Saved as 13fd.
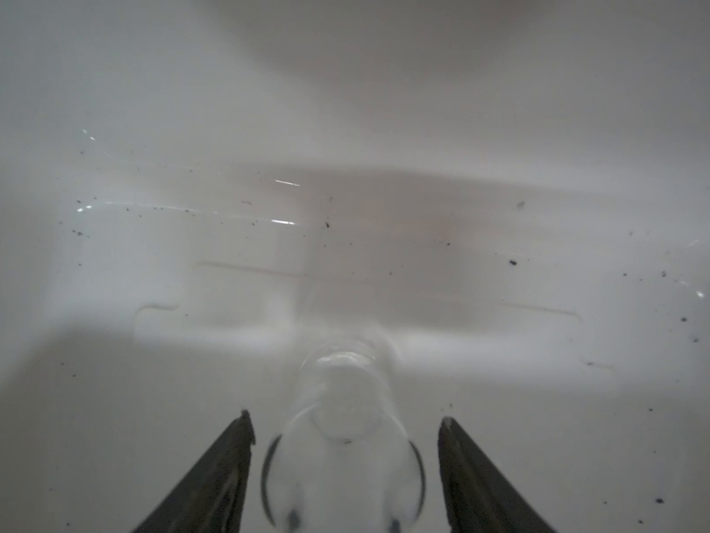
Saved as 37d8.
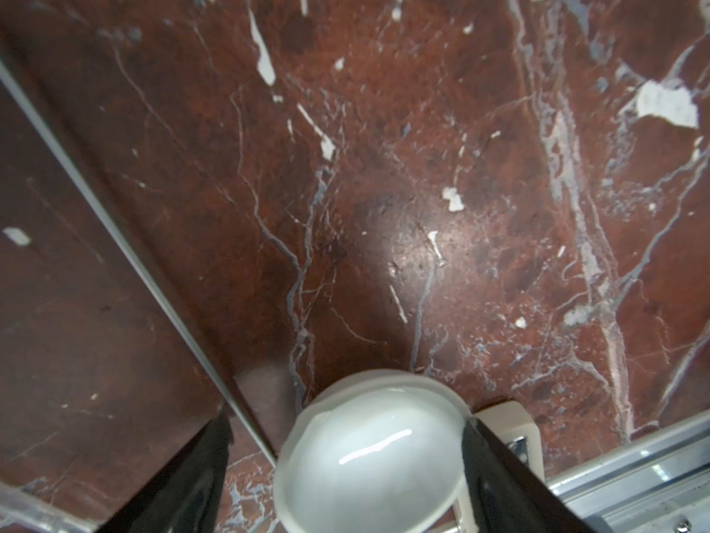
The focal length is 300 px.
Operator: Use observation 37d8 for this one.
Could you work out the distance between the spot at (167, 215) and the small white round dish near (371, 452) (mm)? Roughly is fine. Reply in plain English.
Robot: Straight line: 91 millimeters.
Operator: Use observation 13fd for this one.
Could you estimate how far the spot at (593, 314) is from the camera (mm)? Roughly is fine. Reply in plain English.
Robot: I'd say 129 millimeters.
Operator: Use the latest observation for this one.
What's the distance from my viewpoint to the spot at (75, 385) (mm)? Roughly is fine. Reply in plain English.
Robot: It's about 88 millimeters away.
